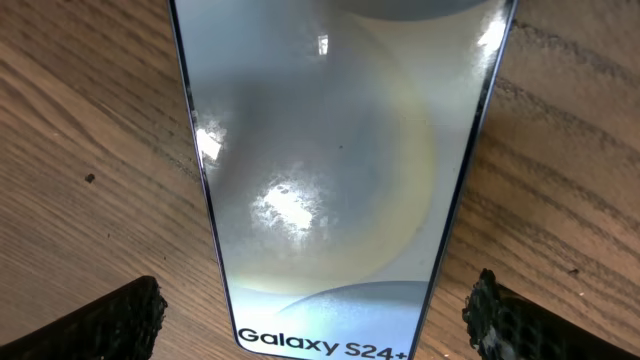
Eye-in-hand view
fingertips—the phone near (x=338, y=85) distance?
Roughly 2.3 in.

